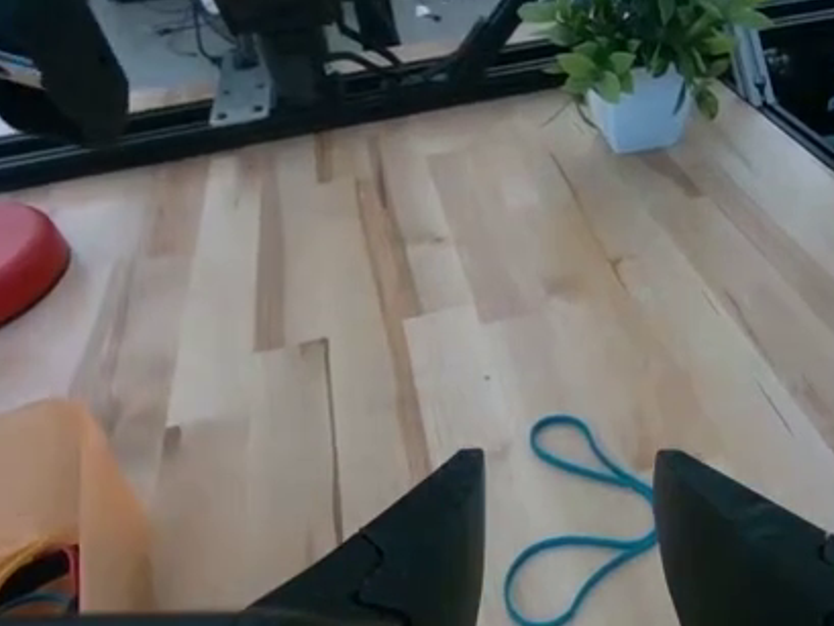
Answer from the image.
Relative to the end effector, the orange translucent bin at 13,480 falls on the left.
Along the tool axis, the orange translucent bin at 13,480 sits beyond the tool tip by 5.5 inches.
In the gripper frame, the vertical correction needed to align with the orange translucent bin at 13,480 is 3.3 inches down.
